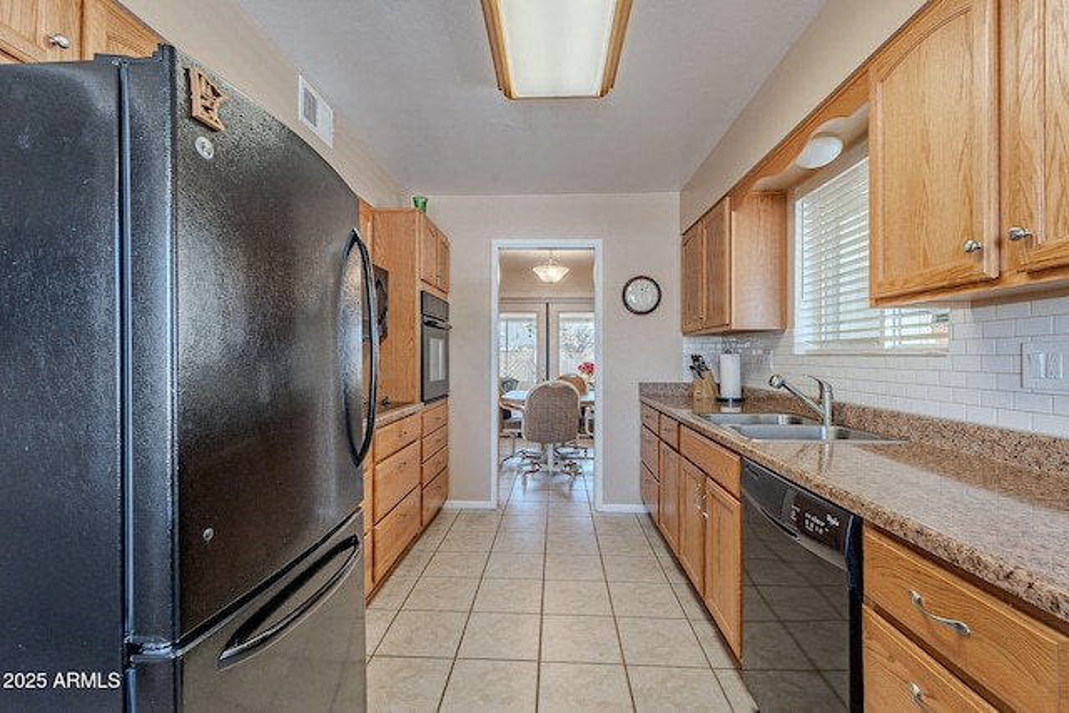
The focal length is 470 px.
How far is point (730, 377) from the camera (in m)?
2.998
